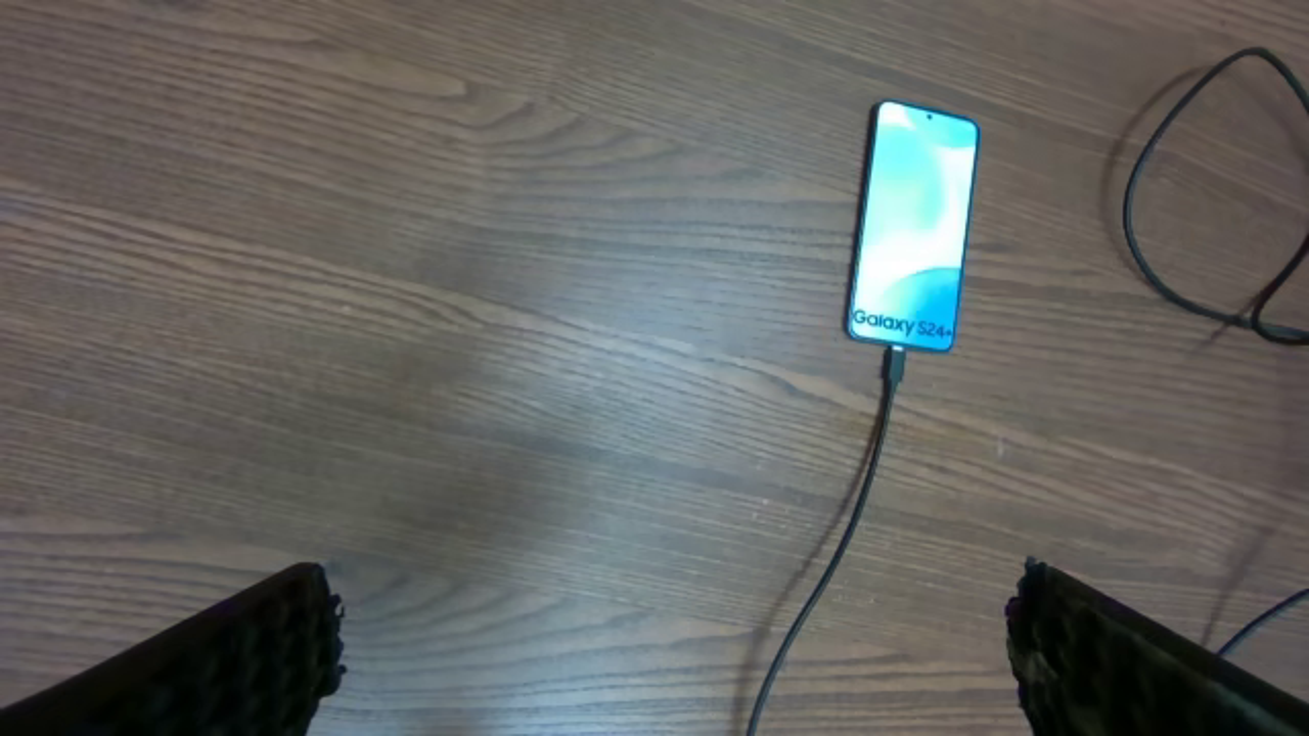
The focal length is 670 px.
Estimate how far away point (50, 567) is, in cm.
34.4
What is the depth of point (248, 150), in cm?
36.4
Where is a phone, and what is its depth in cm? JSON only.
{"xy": [907, 285], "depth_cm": 42.8}
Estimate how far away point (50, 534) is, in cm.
34.4
